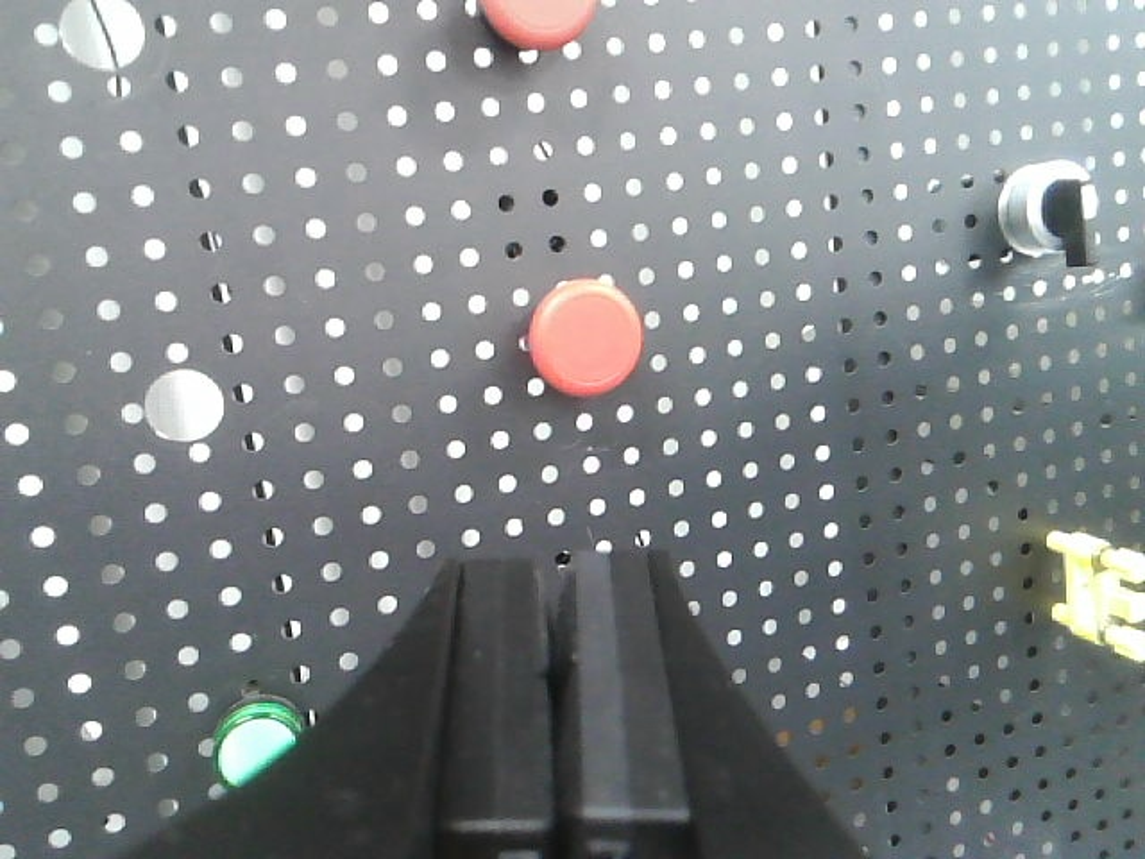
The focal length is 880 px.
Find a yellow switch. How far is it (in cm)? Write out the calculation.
Pixel: (1095, 584)
Endpoints: (1094, 537), (1094, 643)
Apparent span = 643 - 537 = 106 px
Real span ≈ 4.3 cm
Distance = focal length * real span / apparent span = 880 * 4.3 / 106 = 35.7 cm
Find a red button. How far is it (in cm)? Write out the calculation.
Pixel: (587, 339)
Endpoints: (543, 379), (627, 295)
Apparent span = sqrt((627 - 543)^2 + (379 - 295)^2) = 119 px
Real span ≈ 3.8 cm
Distance = focal length * real span / apparent span = 880 * 3.8 / 119 = 28.1 cm
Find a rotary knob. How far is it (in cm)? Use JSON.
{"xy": [1045, 206], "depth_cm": 34.2}
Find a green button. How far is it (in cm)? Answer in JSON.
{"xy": [256, 741], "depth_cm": 27.6}
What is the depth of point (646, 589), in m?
0.102
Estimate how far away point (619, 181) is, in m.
0.305
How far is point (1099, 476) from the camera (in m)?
0.395
